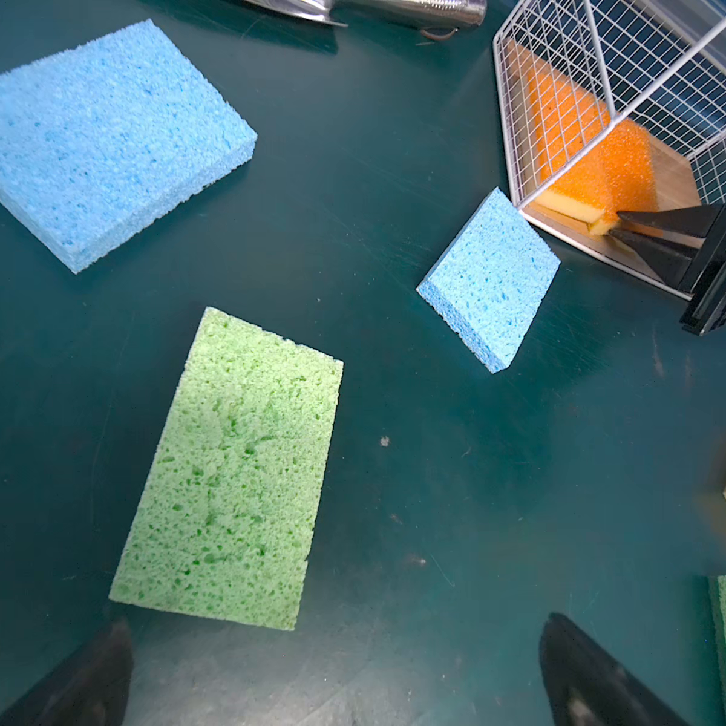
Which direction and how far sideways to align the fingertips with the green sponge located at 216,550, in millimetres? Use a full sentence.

The lateral move that lines the hand up with the green sponge located at 216,550 is 44 mm to the left.

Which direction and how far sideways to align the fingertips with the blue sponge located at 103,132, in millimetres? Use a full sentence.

The lateral move that lines the hand up with the blue sponge located at 103,132 is 102 mm to the left.

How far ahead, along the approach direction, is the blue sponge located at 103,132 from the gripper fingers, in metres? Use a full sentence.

To be level with the blue sponge located at 103,132, the gripper must still advance 0.152 m.

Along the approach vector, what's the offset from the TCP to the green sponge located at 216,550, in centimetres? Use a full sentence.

Along the gripper's pointing direction, the green sponge located at 216,550 lies ahead of the fingertips by 5.2 cm.

